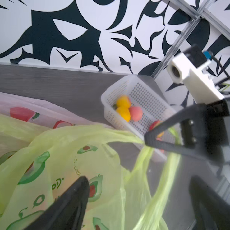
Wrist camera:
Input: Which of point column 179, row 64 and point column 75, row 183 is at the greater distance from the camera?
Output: point column 179, row 64
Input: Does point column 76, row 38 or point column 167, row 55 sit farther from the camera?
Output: point column 167, row 55
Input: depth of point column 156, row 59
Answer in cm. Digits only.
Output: 81.6
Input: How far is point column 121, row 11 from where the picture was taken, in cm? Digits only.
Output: 51.4
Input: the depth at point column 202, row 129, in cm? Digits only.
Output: 14.0
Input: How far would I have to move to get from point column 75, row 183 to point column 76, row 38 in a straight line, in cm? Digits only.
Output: 57.5
